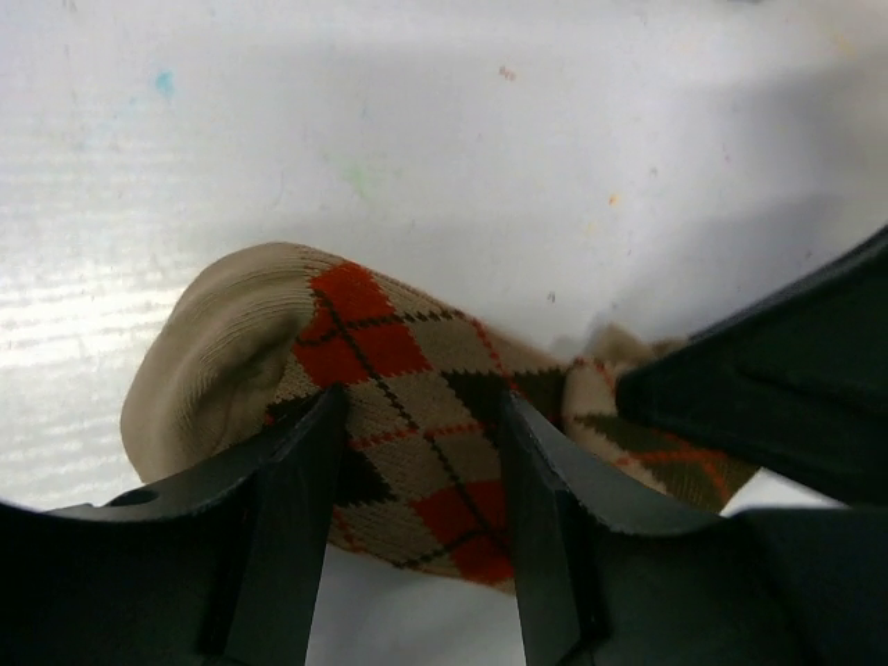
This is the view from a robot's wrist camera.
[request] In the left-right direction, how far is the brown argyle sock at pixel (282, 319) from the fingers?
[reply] Left: 3.3cm.
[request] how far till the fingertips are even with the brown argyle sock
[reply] 0.6cm.
